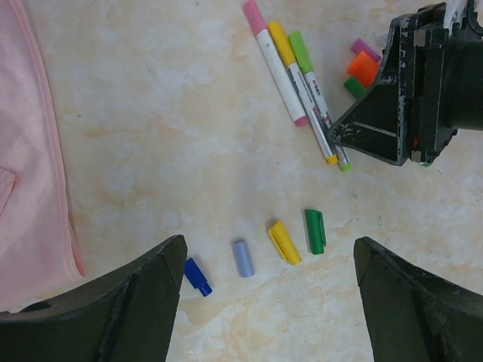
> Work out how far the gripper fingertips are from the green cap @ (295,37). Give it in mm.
Roughly 237 mm
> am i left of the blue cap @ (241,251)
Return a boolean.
False
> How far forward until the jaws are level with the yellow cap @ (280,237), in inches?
Roughly 3.3 in
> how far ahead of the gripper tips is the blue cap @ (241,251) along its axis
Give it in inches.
Roughly 2.7 in
